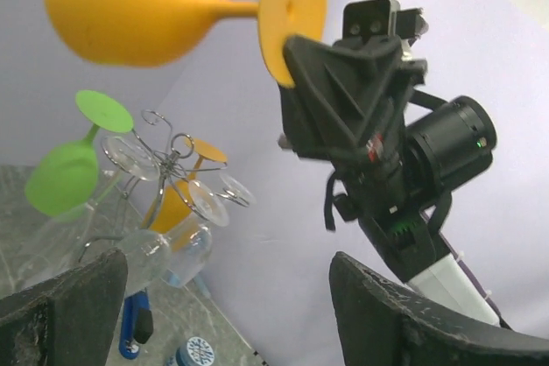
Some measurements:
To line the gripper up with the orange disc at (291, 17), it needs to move 3.0 centimeters to the right.
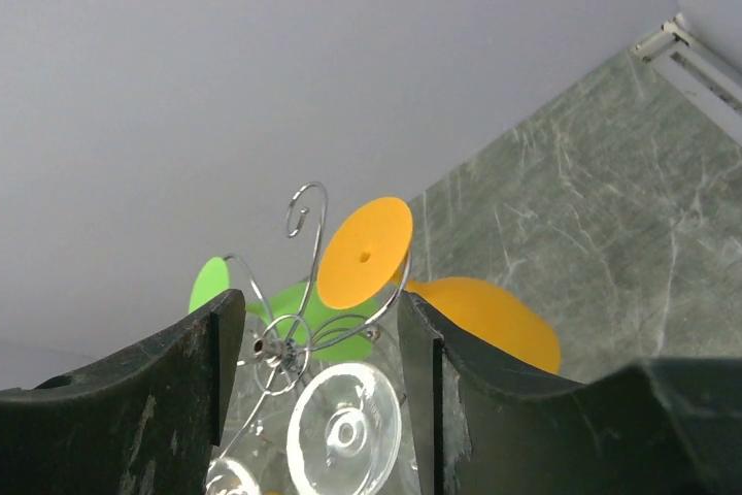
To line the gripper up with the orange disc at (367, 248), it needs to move 2.3 centimeters to the right.
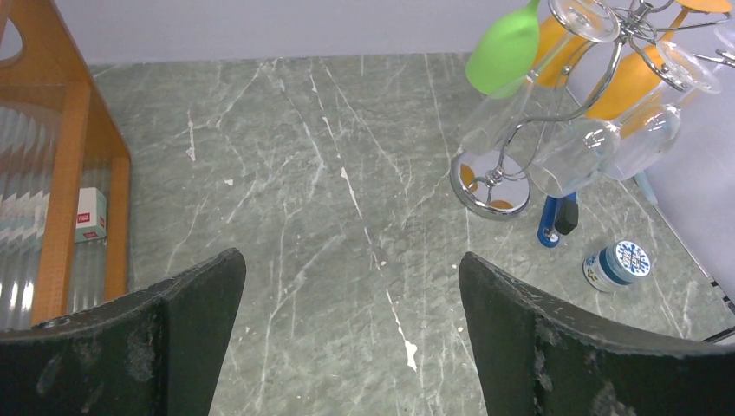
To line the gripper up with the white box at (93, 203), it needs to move 32.5 centimeters to the left.
